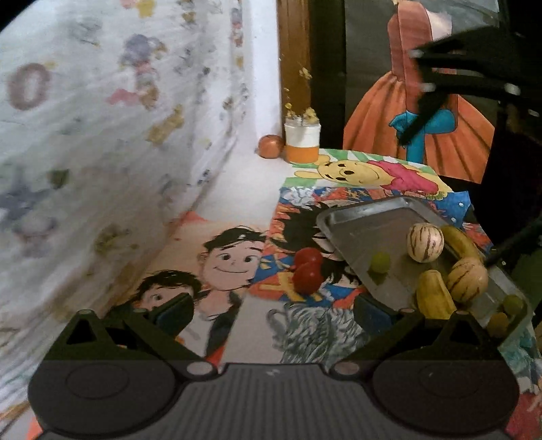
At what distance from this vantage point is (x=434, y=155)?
0.738 m

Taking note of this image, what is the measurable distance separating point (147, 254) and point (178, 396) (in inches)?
9.65

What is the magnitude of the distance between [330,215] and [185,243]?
209mm

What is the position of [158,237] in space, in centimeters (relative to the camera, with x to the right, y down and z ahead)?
(-13.5, 0.2, 27.4)

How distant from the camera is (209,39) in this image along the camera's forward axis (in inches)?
11.94

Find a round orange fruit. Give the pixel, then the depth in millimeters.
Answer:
(270,146), 591 millimeters

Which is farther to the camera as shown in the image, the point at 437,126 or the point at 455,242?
the point at 437,126

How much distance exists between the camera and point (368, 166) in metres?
0.562

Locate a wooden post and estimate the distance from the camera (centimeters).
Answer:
(295, 51), 50.5 centimeters

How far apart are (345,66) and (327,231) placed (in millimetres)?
660

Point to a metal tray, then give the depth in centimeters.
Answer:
[366,220], 36.7 centimeters

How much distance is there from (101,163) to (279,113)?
0.544 meters

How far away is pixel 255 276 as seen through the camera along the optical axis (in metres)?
0.278

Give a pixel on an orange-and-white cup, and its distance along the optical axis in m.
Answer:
[302, 142], 0.541 m

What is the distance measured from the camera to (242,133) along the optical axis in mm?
550

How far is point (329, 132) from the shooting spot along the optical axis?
2.687 feet

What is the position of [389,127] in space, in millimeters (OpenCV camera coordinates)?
(402, -372, 740)

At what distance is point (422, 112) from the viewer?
0.462 feet

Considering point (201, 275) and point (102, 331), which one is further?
point (201, 275)

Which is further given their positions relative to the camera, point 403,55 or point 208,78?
point 403,55

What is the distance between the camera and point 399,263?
287mm

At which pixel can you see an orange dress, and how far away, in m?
(457, 135), 0.668 m
